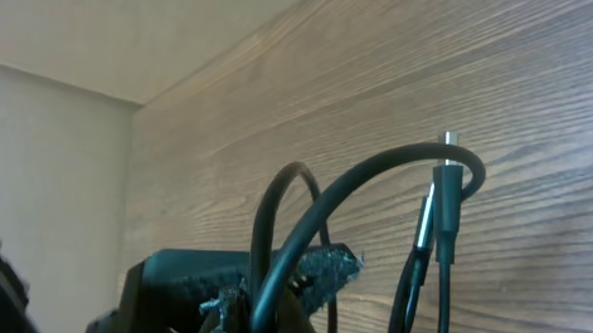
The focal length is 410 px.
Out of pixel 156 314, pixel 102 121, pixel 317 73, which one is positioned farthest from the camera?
pixel 102 121

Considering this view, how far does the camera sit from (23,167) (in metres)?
0.798

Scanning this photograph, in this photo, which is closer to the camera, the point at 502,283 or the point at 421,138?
the point at 502,283

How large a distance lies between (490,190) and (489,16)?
0.491ft

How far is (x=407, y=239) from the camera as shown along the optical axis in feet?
1.256

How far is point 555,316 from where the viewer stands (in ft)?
0.959

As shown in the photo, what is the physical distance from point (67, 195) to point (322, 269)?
0.861 meters

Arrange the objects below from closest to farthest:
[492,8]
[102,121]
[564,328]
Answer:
[564,328], [492,8], [102,121]

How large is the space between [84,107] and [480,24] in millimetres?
833

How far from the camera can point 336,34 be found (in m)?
0.493

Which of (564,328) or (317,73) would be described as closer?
(564,328)

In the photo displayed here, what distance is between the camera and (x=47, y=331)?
0.793 m

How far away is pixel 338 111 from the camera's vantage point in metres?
0.472

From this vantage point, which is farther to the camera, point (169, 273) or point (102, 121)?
point (102, 121)

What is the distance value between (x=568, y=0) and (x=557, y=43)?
0.033m

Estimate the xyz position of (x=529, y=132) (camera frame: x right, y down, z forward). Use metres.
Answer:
(0.177, -0.026, 0.322)

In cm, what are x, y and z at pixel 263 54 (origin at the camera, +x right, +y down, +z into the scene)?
(-4.9, -16.6, 59.9)

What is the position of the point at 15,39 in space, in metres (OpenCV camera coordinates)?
(-0.468, -0.212, 0.643)

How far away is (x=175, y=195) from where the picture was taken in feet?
2.420

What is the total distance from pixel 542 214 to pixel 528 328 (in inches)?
3.24

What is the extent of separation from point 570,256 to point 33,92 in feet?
3.090

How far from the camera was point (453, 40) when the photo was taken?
37.9 cm

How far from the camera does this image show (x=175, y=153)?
76.5cm
